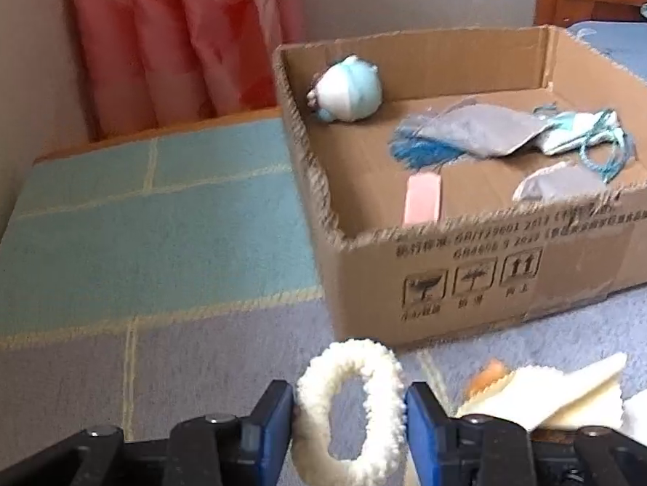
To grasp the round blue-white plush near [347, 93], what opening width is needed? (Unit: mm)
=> 54 mm
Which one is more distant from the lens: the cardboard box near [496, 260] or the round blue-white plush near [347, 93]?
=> the round blue-white plush
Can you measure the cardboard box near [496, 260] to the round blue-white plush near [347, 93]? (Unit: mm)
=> 205 mm
